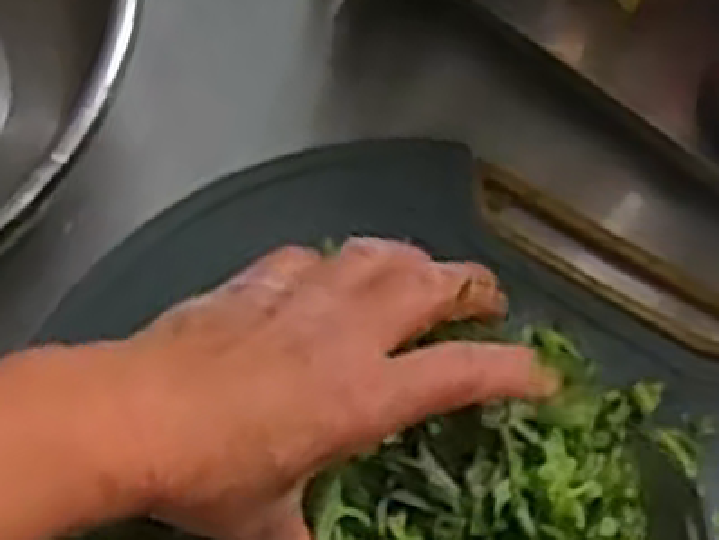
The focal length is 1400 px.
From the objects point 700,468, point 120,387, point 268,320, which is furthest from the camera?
point 700,468

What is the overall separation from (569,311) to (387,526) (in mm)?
156

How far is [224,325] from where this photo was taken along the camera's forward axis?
45.4 cm

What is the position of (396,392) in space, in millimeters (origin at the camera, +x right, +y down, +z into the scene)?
(12, 39, 447)

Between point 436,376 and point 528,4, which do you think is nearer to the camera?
point 436,376

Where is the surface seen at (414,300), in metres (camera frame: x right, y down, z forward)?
(0.018, 0.010, 0.468)

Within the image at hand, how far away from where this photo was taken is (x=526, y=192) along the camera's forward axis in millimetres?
621

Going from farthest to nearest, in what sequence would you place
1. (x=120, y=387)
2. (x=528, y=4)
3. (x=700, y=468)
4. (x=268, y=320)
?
(x=528, y=4) > (x=700, y=468) > (x=268, y=320) > (x=120, y=387)

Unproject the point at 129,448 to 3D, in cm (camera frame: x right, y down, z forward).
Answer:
(-6.3, 4.9, 39.7)

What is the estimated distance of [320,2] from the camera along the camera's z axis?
2.233ft

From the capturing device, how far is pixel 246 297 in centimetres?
47.0

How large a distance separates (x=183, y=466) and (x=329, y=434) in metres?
0.050

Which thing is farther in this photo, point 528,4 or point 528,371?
point 528,4

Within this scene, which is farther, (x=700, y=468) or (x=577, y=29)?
(x=577, y=29)

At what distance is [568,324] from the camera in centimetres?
59.5

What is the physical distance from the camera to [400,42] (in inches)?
28.28

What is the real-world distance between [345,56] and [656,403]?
0.262 m

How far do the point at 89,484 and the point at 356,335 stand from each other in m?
0.101

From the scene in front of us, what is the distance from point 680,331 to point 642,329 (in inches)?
0.64

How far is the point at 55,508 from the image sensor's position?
1.266ft

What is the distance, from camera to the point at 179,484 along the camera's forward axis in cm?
41.0

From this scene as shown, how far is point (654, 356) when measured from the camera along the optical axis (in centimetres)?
59.1

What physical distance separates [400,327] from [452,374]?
0.024 meters
